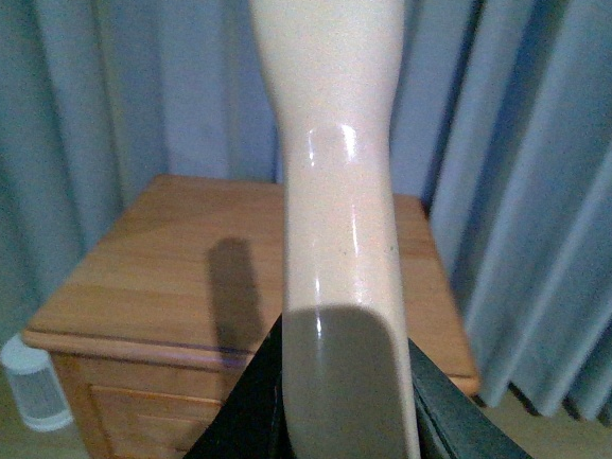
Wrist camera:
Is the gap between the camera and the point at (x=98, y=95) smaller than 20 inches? no
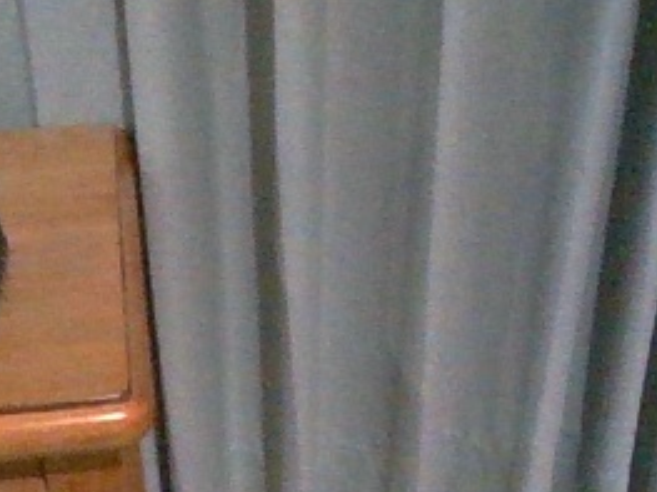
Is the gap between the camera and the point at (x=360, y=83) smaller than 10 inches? no
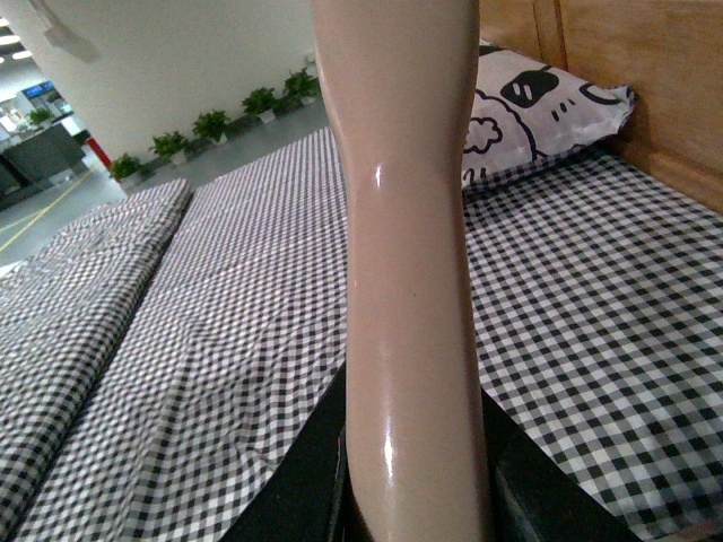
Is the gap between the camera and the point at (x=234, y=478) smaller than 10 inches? no
